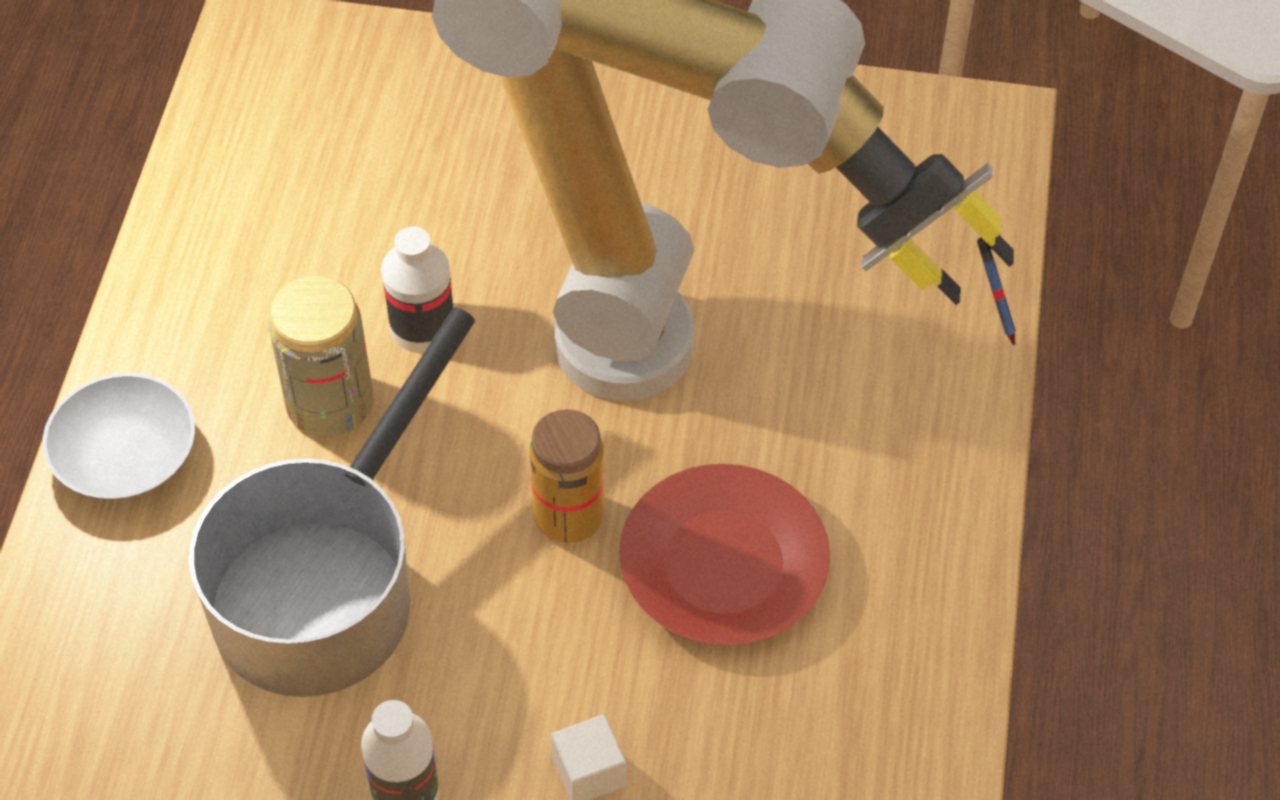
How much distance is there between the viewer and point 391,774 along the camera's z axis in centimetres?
171.9

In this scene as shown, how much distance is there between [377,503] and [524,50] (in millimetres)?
406

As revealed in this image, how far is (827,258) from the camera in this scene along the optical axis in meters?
2.115

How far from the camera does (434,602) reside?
1.906 metres

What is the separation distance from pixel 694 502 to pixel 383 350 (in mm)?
321

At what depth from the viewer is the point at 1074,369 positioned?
9.353 ft

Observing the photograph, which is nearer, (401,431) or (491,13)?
(491,13)

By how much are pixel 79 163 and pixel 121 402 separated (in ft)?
3.656

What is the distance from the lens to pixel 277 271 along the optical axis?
2.102m

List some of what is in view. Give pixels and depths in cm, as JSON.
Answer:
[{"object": "jar", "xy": [321, 356], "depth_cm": 190.0}]

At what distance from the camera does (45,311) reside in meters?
2.893

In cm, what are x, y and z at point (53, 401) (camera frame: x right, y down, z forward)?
(-71.8, 0.2, 281.4)

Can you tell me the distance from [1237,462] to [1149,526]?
0.149m

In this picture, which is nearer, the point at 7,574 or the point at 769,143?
the point at 769,143

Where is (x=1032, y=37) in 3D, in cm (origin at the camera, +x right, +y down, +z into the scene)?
(54.2, -50.0, 317.1)

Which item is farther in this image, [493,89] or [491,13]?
[493,89]

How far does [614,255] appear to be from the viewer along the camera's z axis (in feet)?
6.238

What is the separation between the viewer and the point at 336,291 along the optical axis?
1915 mm
